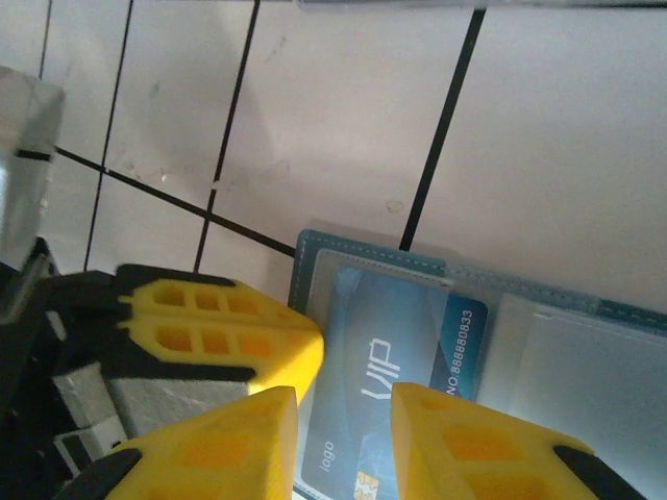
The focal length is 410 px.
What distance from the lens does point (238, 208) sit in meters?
0.18

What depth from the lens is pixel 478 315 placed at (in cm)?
12.3

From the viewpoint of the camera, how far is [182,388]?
105mm

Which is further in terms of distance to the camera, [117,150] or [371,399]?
[117,150]

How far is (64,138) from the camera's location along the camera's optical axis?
27.0 cm

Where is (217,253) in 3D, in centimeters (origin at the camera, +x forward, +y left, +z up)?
(19.3, 5.4, 0.0)

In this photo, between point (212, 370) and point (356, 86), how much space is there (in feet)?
0.36

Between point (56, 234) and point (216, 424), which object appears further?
point (56, 234)

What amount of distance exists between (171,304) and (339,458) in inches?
3.17

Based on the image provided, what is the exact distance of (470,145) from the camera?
0.13 metres

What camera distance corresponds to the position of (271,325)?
136 millimetres

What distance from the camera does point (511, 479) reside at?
5.7 centimetres

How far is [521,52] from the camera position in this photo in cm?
12.2

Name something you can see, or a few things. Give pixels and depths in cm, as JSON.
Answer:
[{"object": "blue credit card", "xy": [380, 376], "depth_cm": 13.9}]

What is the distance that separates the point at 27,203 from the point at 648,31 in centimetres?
16.9

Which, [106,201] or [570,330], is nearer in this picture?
[570,330]

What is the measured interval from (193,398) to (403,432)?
2.31 inches

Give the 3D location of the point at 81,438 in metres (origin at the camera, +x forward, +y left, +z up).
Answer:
(0.105, 0.065, -0.047)
